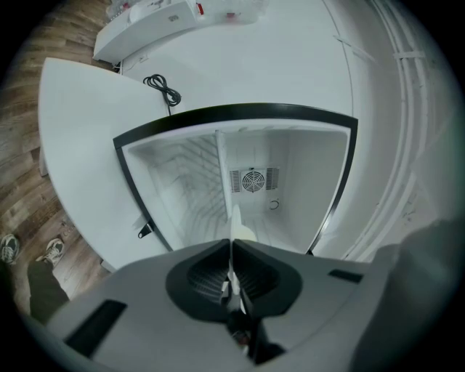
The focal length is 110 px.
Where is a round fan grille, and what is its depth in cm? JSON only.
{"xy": [254, 180], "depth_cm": 38.4}
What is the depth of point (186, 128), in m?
0.13
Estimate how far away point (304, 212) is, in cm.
29.4
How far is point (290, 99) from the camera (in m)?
0.53
